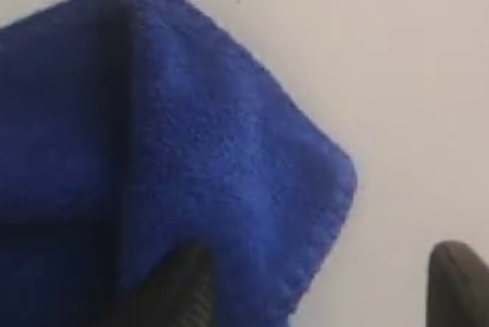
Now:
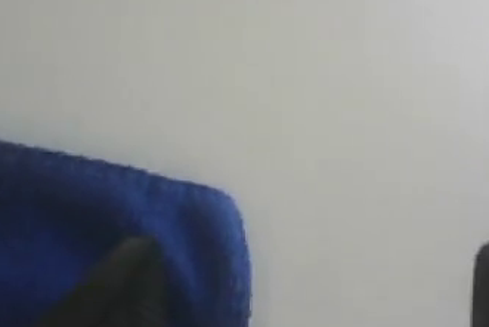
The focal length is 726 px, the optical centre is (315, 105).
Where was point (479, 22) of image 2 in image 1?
out of view
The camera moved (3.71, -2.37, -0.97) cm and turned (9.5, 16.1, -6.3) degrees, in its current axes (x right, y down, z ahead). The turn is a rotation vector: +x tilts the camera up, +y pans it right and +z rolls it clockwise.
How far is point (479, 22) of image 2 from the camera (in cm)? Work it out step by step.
Same point in image 1: out of view, so can't triangulate
Depth ≈ 22.4 cm
